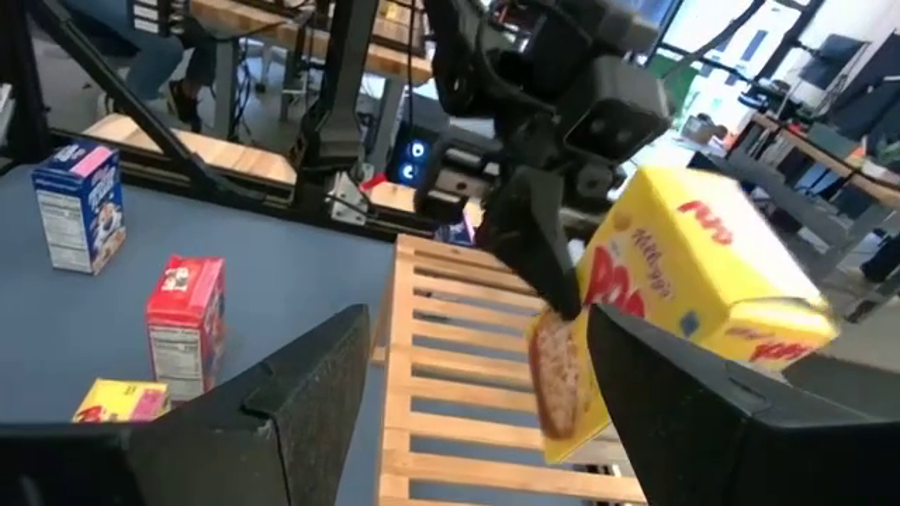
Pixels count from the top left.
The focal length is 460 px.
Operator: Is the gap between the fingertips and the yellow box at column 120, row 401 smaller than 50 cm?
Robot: yes
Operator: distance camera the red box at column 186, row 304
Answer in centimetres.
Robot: 35.5
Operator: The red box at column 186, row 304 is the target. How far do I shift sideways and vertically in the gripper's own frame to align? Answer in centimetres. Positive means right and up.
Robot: [-21.4, -10.8]
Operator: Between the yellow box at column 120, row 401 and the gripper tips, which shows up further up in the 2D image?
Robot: the gripper tips
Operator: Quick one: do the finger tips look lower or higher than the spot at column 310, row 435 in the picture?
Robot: higher
